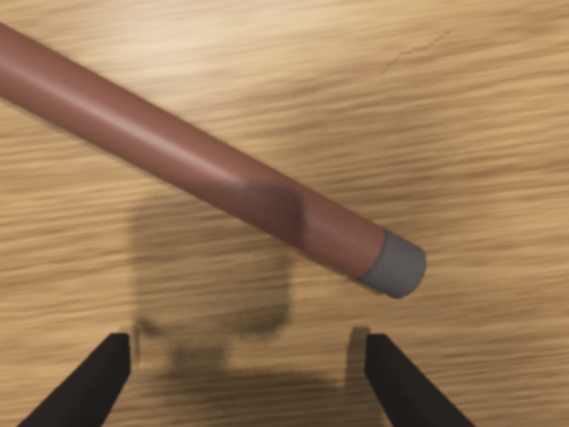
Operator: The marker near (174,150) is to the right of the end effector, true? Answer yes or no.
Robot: no
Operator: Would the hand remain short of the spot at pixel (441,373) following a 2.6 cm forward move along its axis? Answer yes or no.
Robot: no
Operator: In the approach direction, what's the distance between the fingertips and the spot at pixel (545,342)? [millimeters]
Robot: 12 mm ahead.
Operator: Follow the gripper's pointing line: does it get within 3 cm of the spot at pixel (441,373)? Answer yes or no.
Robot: no
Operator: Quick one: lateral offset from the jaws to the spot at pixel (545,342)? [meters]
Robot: Best guess: 0.080 m to the right.
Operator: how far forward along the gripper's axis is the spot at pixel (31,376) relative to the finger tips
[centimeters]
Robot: 1.3 cm from the fingertips.
